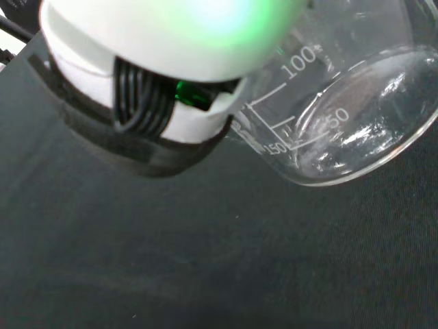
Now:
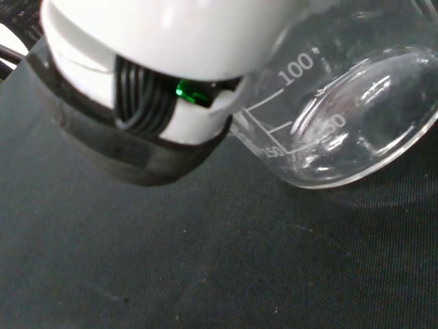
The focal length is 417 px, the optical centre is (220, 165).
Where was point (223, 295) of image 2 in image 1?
[273, 263]
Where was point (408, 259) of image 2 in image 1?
[402, 245]
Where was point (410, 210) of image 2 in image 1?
[404, 215]
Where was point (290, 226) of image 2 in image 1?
[321, 220]
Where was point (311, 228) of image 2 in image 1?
[337, 222]
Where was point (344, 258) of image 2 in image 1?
[360, 242]
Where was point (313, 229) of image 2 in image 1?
[338, 223]
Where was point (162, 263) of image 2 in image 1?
[220, 239]
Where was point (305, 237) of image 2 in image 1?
[333, 228]
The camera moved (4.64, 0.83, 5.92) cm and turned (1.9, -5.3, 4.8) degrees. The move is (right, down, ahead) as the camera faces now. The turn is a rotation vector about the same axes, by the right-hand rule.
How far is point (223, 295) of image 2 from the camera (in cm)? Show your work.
Match in image 1: (273, 263)
Lens distortion: small
Without the rotation = (273, 263) rotated by (-1.9, 5.3, -4.8) degrees = (322, 273)
Parallax in x = 322 − 223 = 99 px
Pixels from centre = 322 − 220 = 102 px
Depth = (focal length × move right − pixels from centre × move ahead) / parallax = (417 × 4.64 − 102 × 5.92) / 99 = (1934.88 − 603.84) / 99 = 1331.04 / 99 = 13.4 cm
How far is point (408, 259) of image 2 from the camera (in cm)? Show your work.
Match in image 1: (402, 245)
Lens distortion: small
Without the rotation = (402, 245) rotated by (-1.9, 5.3, -4.8) degrees = (458, 246)
Parallax in x = 458 − 408 = 50 px
Pixels from centre = 458 − 220 = 238 px
Depth = (focal length × move right − pixels from centre × move ahead) / parallax = (417 × 4.64 − 238 × 5.92) / 50 = (1934.88 − 1408.96) / 50 = 525.92 / 50 = 10.5 cm
